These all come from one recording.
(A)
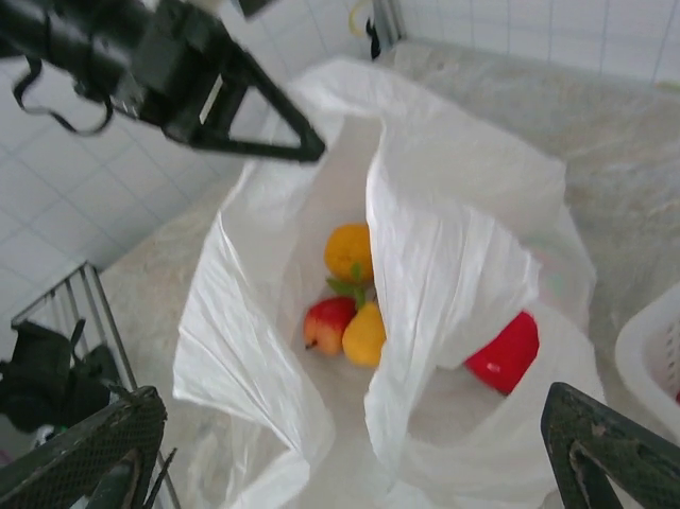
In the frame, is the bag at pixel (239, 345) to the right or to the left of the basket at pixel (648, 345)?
left
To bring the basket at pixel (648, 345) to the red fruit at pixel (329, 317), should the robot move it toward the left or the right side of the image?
left
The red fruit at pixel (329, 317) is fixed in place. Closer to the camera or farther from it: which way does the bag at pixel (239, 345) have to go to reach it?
farther
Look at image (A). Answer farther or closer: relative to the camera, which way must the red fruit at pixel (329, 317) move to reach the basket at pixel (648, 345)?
closer
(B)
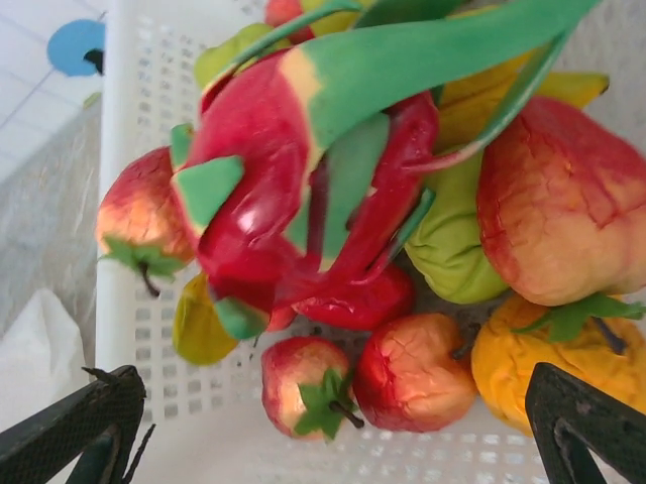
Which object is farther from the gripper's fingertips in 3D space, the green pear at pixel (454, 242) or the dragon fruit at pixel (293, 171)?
the green pear
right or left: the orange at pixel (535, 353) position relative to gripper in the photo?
right
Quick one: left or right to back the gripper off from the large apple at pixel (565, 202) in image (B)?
left
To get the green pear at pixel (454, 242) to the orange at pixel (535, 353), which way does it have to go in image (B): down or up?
down
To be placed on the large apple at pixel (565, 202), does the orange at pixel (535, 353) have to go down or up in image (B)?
up
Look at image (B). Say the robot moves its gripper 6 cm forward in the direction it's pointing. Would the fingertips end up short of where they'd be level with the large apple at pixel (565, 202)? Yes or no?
no
